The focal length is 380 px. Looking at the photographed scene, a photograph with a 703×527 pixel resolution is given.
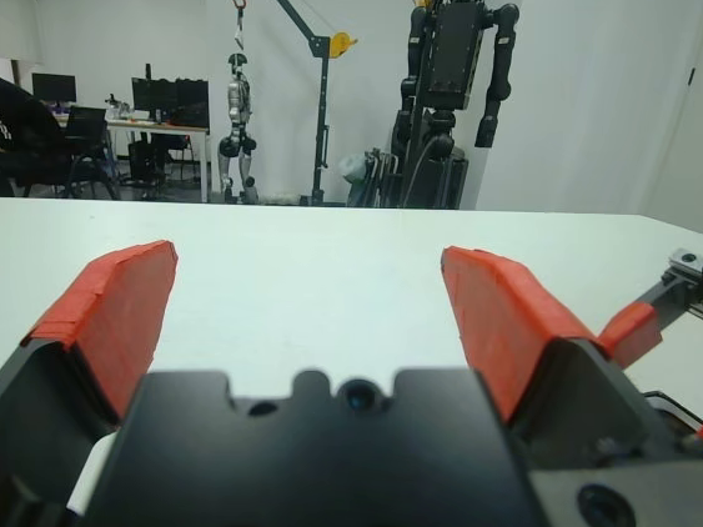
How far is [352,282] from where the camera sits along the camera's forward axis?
0.378 m

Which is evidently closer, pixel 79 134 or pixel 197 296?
pixel 197 296

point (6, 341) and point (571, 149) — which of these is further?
point (571, 149)

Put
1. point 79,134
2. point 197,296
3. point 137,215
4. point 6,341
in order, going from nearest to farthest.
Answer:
point 6,341 → point 197,296 → point 137,215 → point 79,134

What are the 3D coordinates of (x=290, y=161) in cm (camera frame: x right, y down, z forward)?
(-43.2, -71.3, 266.0)

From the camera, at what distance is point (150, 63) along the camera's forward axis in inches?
119.76

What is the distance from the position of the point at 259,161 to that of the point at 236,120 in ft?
1.214

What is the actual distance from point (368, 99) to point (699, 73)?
218.4 centimetres

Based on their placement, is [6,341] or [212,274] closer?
[6,341]

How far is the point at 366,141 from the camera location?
2.741m

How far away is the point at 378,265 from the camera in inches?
17.29

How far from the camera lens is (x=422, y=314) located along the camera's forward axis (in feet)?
1.059

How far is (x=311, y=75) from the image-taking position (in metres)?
2.500

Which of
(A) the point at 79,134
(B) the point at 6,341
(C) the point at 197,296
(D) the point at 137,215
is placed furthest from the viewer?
(A) the point at 79,134

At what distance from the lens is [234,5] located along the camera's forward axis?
2.266 meters

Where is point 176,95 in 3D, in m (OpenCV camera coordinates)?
(-1.309, -1.258, 2.774)

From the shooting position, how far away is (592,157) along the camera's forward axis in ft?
9.208

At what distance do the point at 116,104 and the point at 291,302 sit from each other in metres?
3.485

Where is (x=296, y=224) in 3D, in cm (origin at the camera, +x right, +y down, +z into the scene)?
(-8.7, -6.2, 59.6)

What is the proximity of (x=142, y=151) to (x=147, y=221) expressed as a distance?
292.3 cm

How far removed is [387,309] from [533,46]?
2.758m

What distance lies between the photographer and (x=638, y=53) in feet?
8.583

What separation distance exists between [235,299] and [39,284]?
0.567 ft
